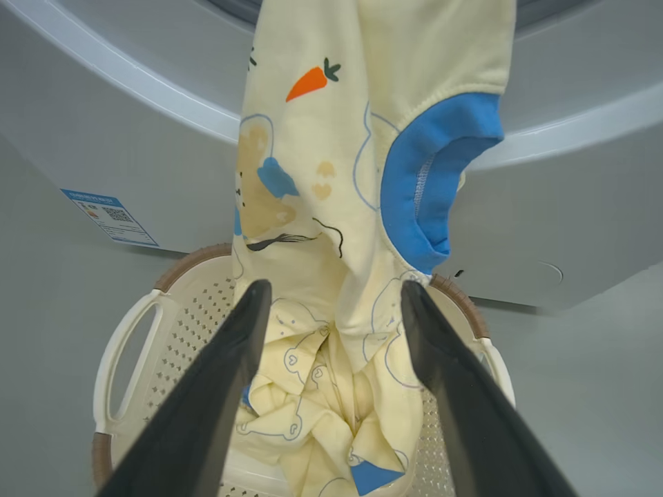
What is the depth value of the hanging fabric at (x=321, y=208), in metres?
around 0.204 m
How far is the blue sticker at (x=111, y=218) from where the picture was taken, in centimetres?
around 38.8 cm
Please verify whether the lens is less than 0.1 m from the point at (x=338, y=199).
no
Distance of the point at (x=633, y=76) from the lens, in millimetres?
around 177 mm
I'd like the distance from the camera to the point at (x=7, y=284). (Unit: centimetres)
around 44.1 cm
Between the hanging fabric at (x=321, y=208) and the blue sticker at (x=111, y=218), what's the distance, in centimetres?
around 30.9 cm
